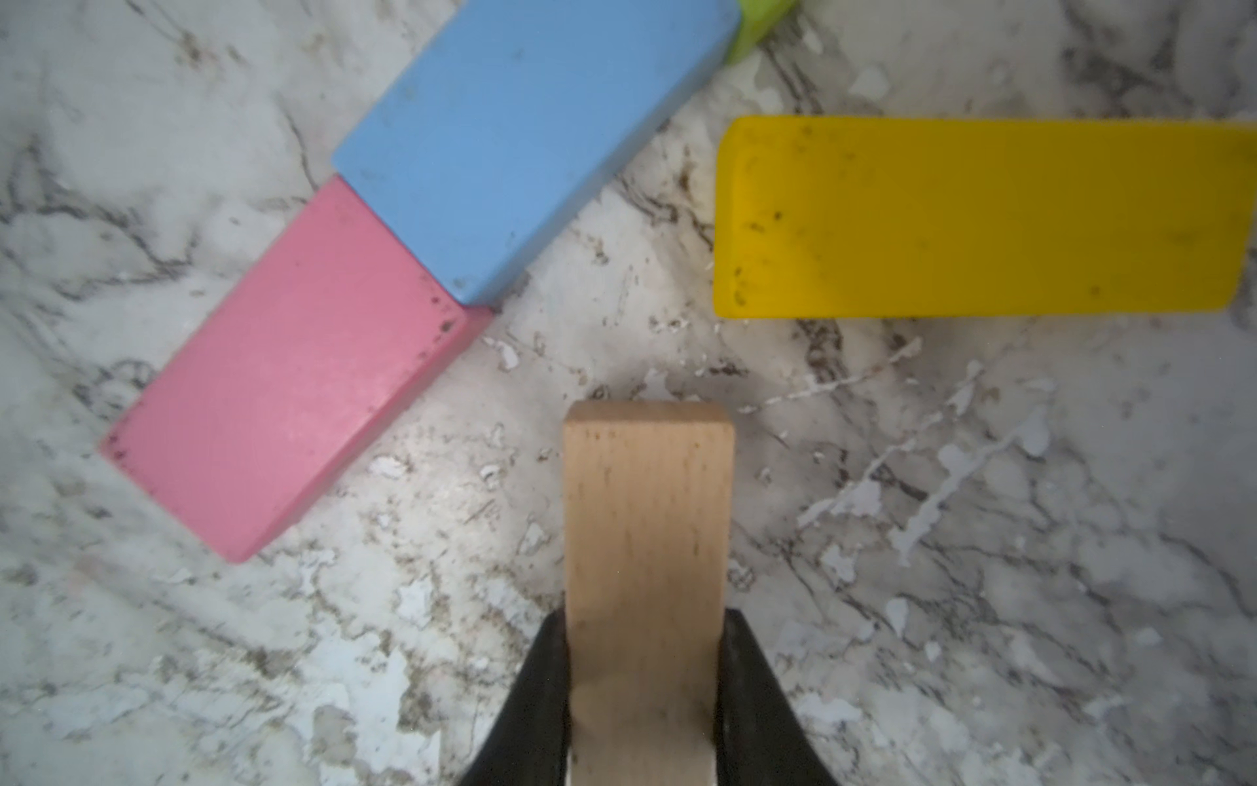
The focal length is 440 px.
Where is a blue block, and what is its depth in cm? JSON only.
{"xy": [539, 91], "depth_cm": 6.6}
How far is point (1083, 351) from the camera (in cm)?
9.5
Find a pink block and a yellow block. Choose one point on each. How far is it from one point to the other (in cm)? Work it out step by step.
Pink block: at (338, 329), depth ~ 7.1 cm
Yellow block: at (874, 217), depth ~ 7.3 cm
Gap in the image plane ~ 8.9 cm
Depth gap = 7.3 - 7.1 = 0.2 cm
Total distance = sqrt(gap in the image plane**2 + depth gap**2) = sqrt(8.9**2 + 0.2**2) = 8.9 cm
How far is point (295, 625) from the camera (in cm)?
9.5
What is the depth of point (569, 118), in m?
0.07
